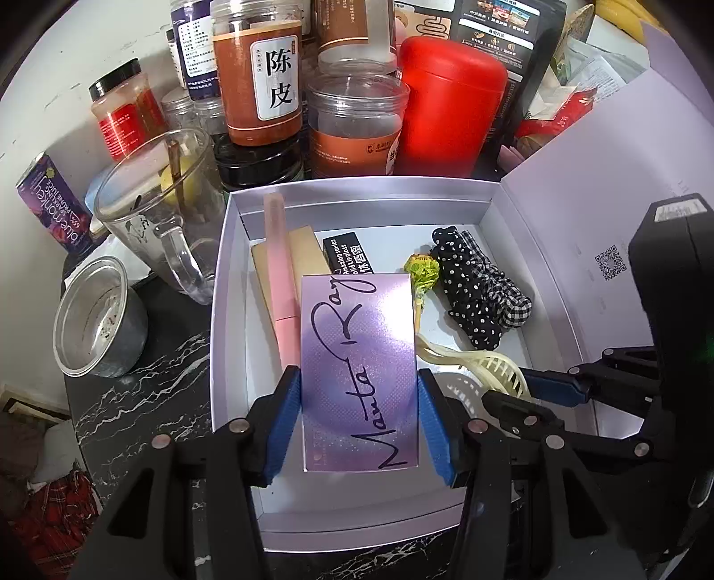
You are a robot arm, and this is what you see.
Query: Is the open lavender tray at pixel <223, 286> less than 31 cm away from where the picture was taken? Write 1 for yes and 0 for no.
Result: 1
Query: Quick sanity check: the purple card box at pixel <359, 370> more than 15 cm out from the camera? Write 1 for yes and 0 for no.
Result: 0
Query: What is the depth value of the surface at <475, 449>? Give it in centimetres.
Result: 6.8
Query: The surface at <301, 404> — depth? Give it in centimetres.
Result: 10.8
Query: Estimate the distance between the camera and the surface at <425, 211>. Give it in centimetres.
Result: 22.4
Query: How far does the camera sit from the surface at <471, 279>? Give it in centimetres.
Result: 18.7
